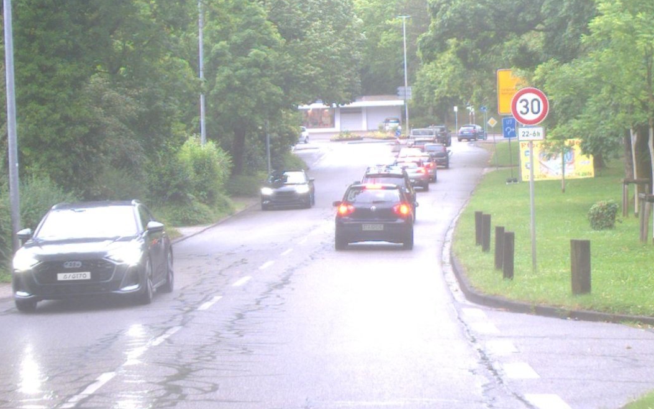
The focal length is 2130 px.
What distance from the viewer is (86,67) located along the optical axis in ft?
148

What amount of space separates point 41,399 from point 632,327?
9.68 m

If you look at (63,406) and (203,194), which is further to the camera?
(203,194)

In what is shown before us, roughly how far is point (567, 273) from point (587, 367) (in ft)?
47.0

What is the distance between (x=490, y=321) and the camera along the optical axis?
80.8 feet

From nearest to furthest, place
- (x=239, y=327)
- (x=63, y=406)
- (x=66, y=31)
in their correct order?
(x=63, y=406) < (x=239, y=327) < (x=66, y=31)

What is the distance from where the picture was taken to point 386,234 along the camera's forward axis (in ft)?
153

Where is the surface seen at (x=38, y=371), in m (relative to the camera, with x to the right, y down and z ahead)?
(-2.50, 1.44, 18.39)

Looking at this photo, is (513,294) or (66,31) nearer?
(513,294)

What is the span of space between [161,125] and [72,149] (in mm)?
12587

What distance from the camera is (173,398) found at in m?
15.9

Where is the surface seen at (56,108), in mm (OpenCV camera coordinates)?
(-5716, -2019, 45044)

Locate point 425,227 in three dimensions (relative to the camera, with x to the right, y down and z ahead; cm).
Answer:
(216, 49, 4665)

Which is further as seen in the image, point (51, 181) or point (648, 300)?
point (51, 181)

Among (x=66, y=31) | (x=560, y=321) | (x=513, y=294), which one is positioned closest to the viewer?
(x=560, y=321)

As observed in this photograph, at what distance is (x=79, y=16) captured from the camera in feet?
148

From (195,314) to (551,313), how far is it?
15.1 feet

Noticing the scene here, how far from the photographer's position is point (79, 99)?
45.2 metres

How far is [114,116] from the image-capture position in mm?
47473

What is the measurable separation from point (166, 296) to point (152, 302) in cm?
104

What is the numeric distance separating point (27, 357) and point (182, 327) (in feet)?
10.5

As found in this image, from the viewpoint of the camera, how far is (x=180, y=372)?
1798 cm

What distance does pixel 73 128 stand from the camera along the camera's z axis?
45.2m
